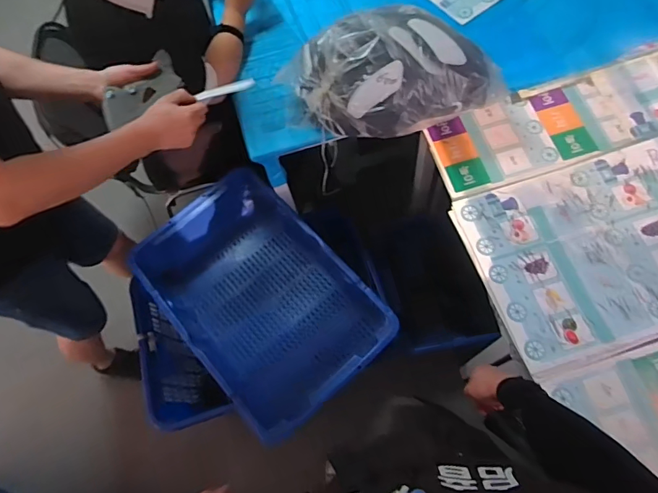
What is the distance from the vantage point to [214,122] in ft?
4.48

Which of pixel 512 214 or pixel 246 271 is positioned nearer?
pixel 512 214

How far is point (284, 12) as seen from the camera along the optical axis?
1.32 m

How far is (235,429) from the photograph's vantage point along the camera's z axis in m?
1.54

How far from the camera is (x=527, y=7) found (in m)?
1.25

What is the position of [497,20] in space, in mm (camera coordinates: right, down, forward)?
(463, -620, 1252)

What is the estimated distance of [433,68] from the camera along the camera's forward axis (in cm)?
93.5

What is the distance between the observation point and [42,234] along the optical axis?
3.397 ft

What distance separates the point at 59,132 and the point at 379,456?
115.1cm

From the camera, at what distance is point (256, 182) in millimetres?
1425

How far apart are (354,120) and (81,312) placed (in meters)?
0.87

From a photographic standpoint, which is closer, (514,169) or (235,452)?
(514,169)

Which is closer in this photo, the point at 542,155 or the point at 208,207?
the point at 542,155

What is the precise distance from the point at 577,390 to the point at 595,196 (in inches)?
17.22

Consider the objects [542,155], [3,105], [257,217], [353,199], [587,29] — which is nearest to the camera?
[3,105]

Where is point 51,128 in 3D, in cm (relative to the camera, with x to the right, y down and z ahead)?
(-73.4, -31.2, 122.7)

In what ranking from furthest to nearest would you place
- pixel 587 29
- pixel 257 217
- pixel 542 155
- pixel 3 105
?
pixel 257 217
pixel 587 29
pixel 542 155
pixel 3 105

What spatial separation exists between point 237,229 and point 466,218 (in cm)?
76.6

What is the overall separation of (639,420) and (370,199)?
1057 millimetres

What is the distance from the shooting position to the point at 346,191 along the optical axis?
171.1cm

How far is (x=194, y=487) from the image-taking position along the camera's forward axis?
1477mm

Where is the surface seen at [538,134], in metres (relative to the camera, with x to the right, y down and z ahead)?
(0.500, -0.266, 1.085)

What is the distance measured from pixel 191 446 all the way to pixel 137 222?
2.791ft
